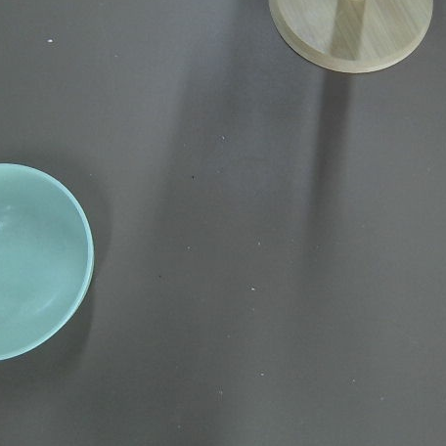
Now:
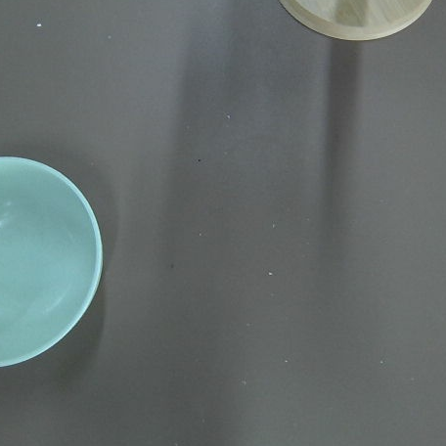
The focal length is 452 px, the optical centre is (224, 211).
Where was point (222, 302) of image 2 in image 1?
[205, 314]
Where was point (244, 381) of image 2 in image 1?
[221, 391]
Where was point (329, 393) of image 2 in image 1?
[301, 408]
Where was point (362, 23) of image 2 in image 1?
[354, 57]
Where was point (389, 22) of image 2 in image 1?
[381, 57]
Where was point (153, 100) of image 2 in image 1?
[152, 117]
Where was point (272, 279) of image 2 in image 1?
[254, 294]
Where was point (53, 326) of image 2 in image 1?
[42, 326]
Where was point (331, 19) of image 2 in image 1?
[325, 51]
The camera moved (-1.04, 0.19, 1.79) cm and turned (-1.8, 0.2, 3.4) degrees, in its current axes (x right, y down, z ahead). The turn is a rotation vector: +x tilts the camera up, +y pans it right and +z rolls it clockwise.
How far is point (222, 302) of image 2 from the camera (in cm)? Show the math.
Match in image 1: (205, 314)
Lens distortion: small
Corrected for the turn = (205, 314) rotated by (1.8, -0.2, -3.4) degrees = (209, 300)
Disparity in x = 209 - 222 = -13 px
Pixels from centre = 209 - 224 = -15 px
Depth = (focal length * move right - pixels from centre * move ahead) / disparity = (452 * (-1.04) - (-15) * 1.79) / (-13) = (-470.08 - (-26.85)) / (-13) = -443.23 / (-13) = 34.1 cm
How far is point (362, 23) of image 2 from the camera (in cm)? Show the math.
Match in image 1: (354, 57)
Lens distortion: small
Corrected for the turn = (354, 57) rotated by (1.8, -0.2, -3.4) degrees = (344, 34)
Disparity in x = 344 - 362 = -18 px
Pixels from centre = 344 - 224 = 120 px
Depth = (focal length * move right - pixels from centre * move ahead) / disparity = (452 * (-1.04) - 120 * 1.79) / (-18) = (-470.08 - 214.8) / (-18) = -684.88 / (-18) = 38.0 cm
